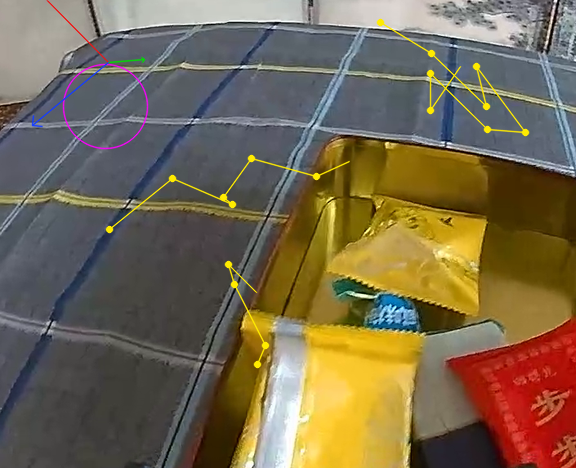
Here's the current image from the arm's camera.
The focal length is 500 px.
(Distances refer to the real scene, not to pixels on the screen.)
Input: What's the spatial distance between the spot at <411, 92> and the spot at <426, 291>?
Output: Approx. 26.1 cm.
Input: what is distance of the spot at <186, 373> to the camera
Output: Approx. 24.1 cm.
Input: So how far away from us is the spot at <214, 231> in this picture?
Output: Approx. 31.5 cm.
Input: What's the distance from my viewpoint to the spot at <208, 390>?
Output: Approx. 23.2 cm.
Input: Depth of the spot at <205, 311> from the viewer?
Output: Approx. 26.8 cm.
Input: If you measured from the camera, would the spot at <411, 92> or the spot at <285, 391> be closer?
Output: The spot at <285, 391>.
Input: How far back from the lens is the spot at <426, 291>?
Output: Approx. 22.9 cm.
